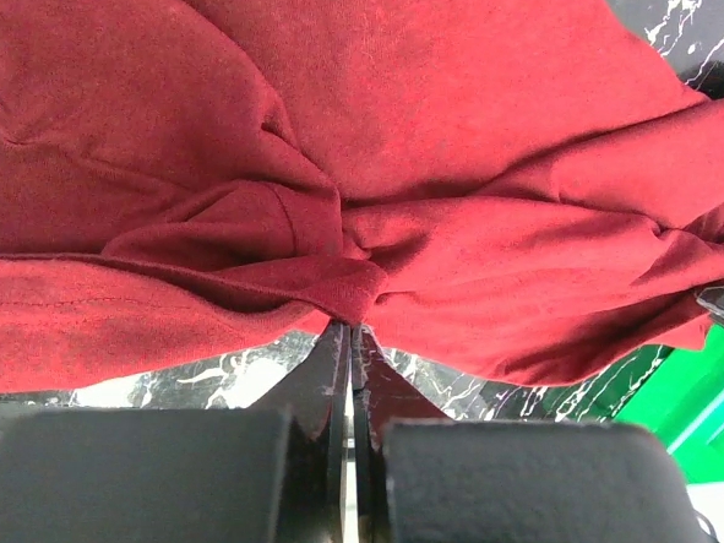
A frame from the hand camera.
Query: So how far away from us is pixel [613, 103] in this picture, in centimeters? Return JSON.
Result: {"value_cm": 24.8}
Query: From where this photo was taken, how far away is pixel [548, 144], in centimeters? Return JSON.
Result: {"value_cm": 24.8}
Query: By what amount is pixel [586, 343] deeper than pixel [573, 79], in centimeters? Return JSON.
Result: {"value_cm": 13.4}
